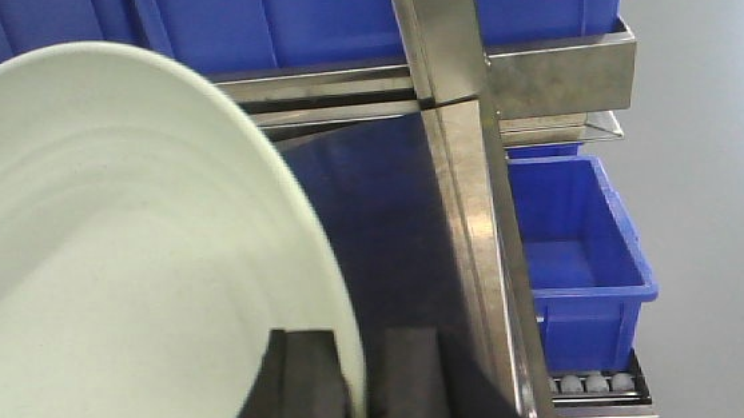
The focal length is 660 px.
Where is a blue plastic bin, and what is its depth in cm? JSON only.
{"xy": [591, 273], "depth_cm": 113.9}
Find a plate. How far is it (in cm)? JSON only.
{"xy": [127, 235], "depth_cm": 18.4}
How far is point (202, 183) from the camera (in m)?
0.163
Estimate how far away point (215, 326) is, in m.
0.167
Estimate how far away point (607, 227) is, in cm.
105.2
